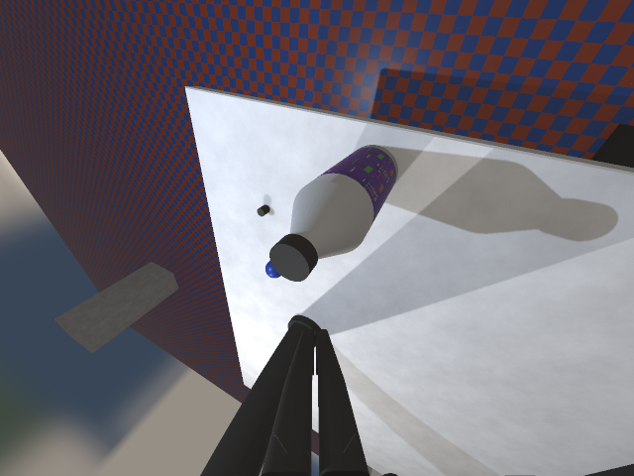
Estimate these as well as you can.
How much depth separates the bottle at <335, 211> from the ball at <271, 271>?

28.6 cm

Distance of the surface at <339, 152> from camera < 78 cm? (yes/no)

yes

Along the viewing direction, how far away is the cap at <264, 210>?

40.7 cm

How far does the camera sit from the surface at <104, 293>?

214.9 cm

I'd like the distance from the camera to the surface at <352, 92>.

86.7 cm

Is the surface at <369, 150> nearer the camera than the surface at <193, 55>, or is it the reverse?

the surface at <369, 150>

